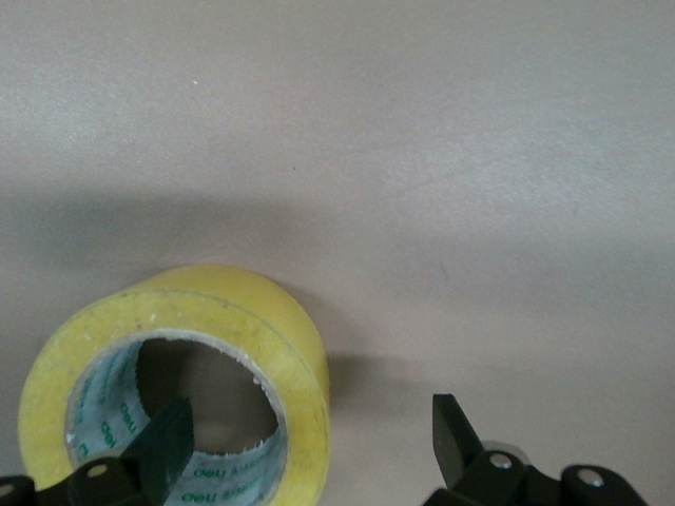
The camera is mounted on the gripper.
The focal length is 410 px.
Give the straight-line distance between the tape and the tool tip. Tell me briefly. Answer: Straight-line range from the fingertips to the tape: 8.2 centimetres.
